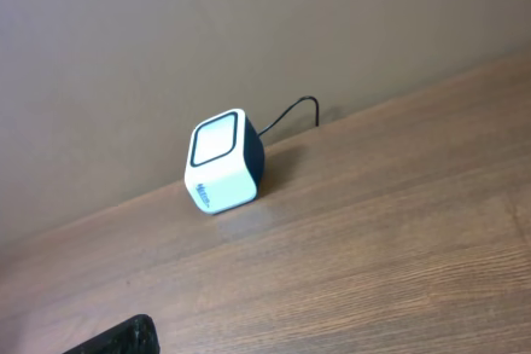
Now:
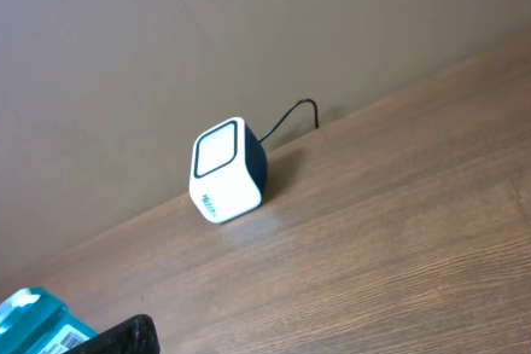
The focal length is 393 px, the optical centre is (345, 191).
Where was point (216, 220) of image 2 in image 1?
[209, 210]
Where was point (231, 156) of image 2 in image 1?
[229, 147]
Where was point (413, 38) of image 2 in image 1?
[419, 44]
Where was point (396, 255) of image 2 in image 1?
[390, 259]
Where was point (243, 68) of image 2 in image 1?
[247, 60]
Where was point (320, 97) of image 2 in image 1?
[322, 95]
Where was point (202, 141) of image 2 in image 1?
[200, 130]
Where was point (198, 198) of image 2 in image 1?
[193, 187]
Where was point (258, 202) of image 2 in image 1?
[254, 195]
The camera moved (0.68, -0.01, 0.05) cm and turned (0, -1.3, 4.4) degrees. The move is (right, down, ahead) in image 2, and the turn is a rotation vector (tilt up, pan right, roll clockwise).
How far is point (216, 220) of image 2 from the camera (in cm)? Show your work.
In image 1: (209, 210)
Lens distortion: small
With the camera's turn undone = (209, 210) rotated by (0, 1.3, -4.4) degrees = (221, 220)
Disparity in x = 221 - 216 = 5 px, too small to triangulate
Depth ≈ 52.3 cm
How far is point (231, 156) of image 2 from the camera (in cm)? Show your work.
In image 1: (229, 147)
Lens distortion: small
With the camera's turn undone = (229, 147) rotated by (0, 1.3, -4.4) degrees = (236, 156)
Disparity in x = 236 - 231 = 5 px, too small to triangulate
Depth ≈ 50.8 cm
